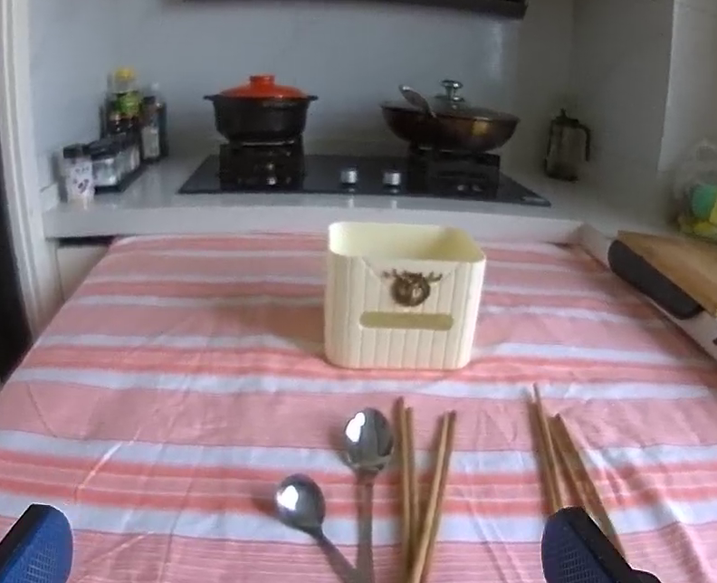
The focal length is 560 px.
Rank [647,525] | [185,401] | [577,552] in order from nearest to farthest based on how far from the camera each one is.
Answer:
[577,552], [647,525], [185,401]

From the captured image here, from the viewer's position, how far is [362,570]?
34.6cm

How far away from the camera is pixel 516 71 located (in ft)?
4.850

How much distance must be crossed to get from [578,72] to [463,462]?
1.357 metres

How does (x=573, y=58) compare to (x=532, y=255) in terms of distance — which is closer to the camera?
(x=532, y=255)

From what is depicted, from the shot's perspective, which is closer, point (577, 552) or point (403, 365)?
point (577, 552)

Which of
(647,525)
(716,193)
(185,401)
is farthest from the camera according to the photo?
(716,193)

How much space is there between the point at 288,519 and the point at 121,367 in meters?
0.277

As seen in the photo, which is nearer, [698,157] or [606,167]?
[698,157]

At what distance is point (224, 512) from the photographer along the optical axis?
38.5 centimetres

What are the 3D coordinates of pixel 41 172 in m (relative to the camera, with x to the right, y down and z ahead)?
(-0.590, -0.240, 0.920)

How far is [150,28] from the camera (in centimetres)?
132.3

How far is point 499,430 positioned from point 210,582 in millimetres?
302

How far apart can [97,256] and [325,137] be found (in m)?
0.754

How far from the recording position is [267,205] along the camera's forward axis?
3.189 ft

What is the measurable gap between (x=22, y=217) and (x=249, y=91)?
21.45 inches

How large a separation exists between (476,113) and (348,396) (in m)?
0.838

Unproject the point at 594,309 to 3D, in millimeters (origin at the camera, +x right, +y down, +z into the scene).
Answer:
(352, 19, 783)

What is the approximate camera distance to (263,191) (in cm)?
107.2

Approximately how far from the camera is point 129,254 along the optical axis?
0.873m

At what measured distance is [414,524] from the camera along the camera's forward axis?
0.383m

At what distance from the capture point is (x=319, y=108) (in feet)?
4.830

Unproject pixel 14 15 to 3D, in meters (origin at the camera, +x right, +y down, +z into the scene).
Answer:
(-0.552, -0.482, 0.723)
